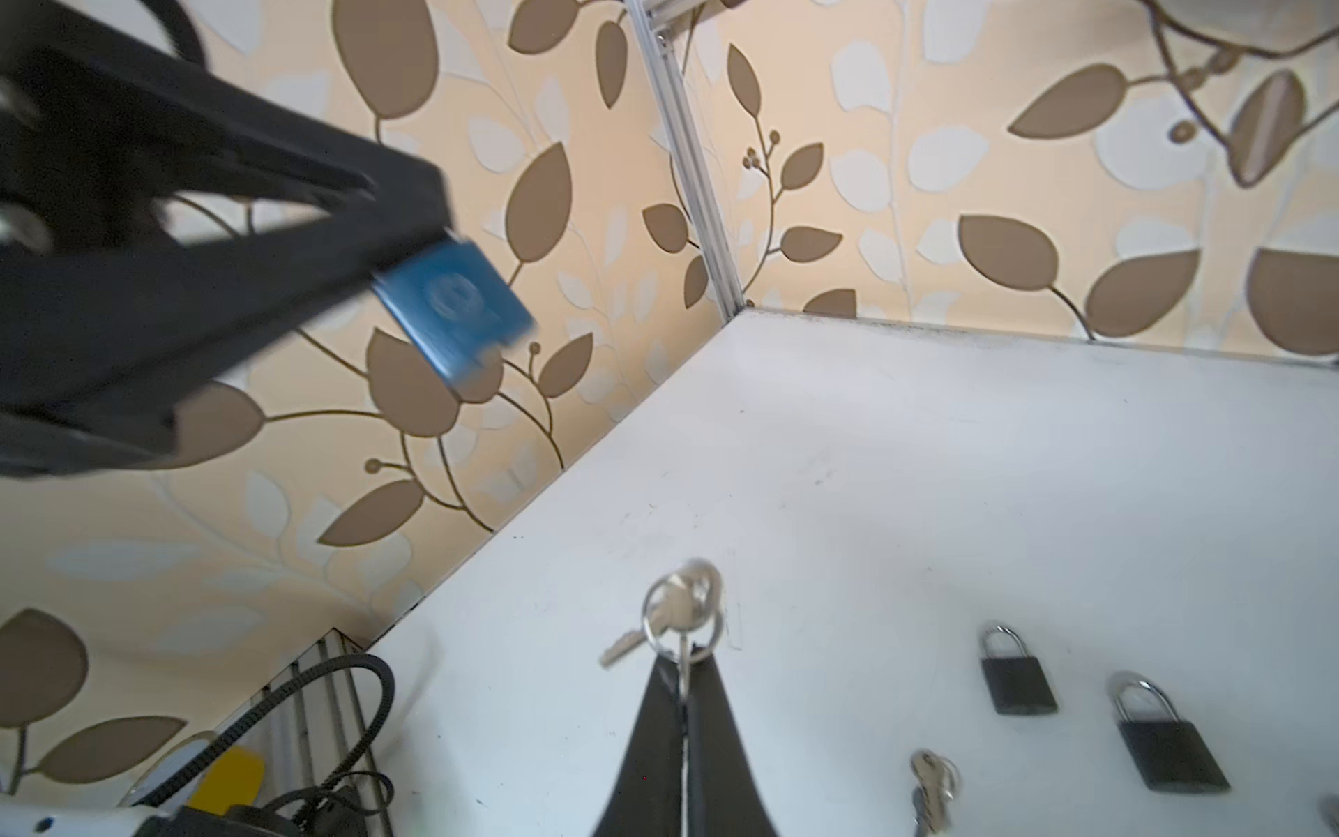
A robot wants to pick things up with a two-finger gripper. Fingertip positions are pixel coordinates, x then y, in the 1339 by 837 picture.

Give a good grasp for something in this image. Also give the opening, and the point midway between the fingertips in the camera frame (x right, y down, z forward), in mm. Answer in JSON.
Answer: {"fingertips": [[1107, 753], [1232, 755]], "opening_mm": 53, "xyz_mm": [255, 173, 248]}

